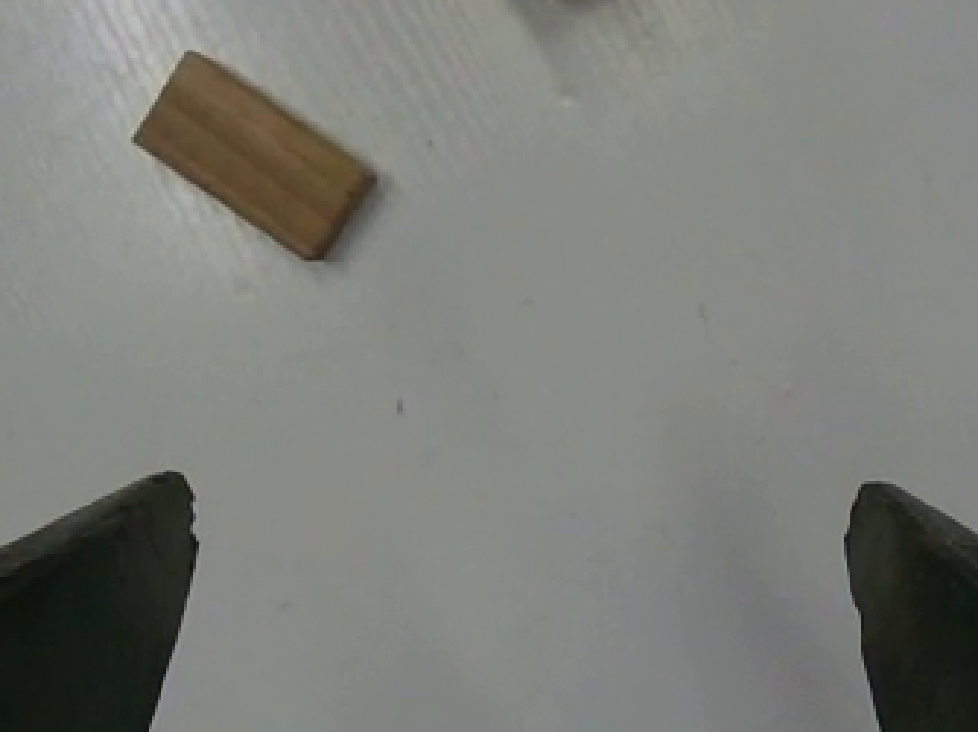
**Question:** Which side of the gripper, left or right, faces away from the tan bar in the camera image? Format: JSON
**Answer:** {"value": "right"}

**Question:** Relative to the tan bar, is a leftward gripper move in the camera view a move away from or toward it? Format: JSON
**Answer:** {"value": "toward"}

